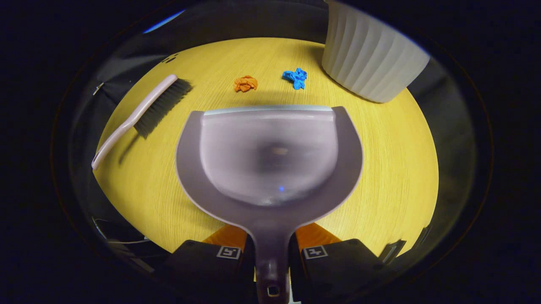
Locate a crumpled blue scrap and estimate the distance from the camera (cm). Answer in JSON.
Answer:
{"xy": [296, 77], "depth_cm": 18.5}

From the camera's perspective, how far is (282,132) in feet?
0.526

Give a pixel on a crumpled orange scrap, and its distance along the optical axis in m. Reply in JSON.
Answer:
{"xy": [246, 83], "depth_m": 0.186}

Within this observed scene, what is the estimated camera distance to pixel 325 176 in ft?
0.480

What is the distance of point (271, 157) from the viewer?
0.514ft

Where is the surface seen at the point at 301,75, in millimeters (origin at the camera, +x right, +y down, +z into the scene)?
(49, -148, 181)

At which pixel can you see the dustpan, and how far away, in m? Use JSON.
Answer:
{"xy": [270, 156], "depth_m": 0.157}

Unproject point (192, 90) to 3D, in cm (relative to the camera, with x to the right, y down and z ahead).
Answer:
(-15.8, -14.8, 20.8)

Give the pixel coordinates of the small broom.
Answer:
(142, 114)

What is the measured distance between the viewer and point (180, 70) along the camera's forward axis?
24.7 cm

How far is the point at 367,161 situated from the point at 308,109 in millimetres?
114

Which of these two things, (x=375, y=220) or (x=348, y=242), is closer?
(x=348, y=242)

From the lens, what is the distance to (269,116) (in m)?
0.160

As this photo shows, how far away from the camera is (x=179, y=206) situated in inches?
5.63

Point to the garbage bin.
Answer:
[372,55]

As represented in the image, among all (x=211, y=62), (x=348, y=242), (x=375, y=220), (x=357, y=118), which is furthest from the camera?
(x=211, y=62)

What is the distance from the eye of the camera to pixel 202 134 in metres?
0.163

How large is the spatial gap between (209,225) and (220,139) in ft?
0.413

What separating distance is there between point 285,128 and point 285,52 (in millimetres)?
263

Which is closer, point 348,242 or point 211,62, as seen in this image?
point 348,242

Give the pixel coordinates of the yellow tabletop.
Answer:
[393,168]

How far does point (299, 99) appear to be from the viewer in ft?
0.617

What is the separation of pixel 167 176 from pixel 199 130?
9.5 centimetres
